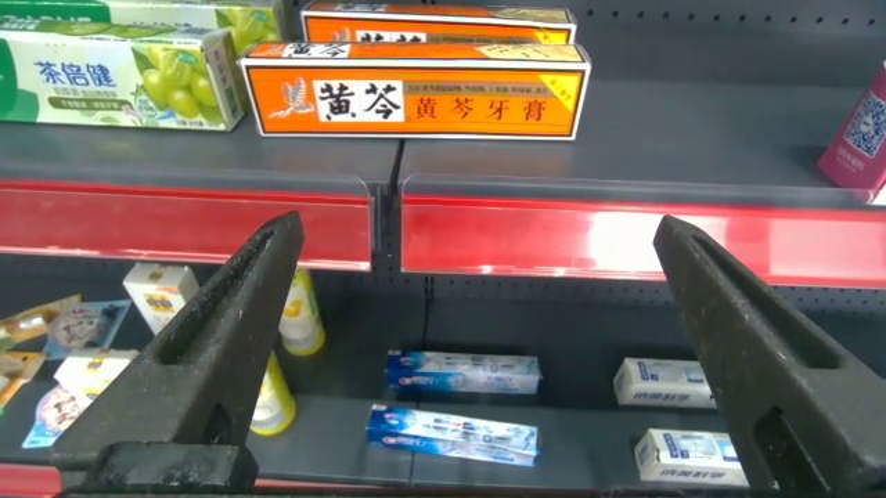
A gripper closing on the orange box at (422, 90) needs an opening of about 5.1 cm.
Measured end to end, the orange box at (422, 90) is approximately 18.9 cm.
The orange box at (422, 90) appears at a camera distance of 25.4 cm.
